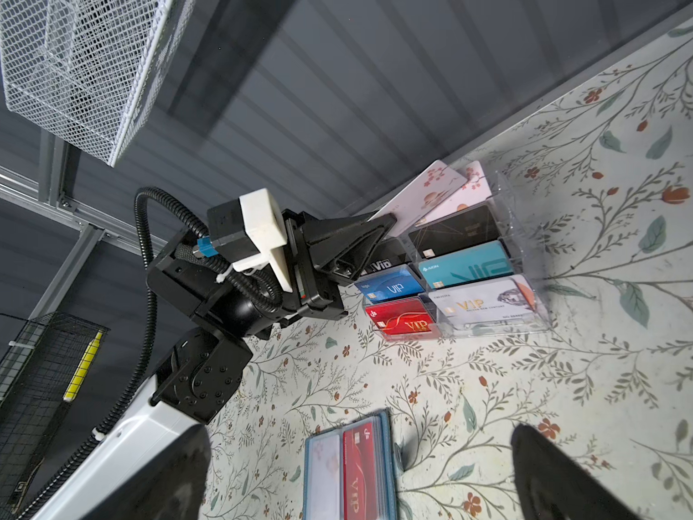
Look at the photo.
Relative to the pink-white VIP card at (434, 185), the gripper is on the left.
In image terms, the vertical direction the red card at (358, 439) must move to reach the pink-white VIP card at (434, 185) is up.
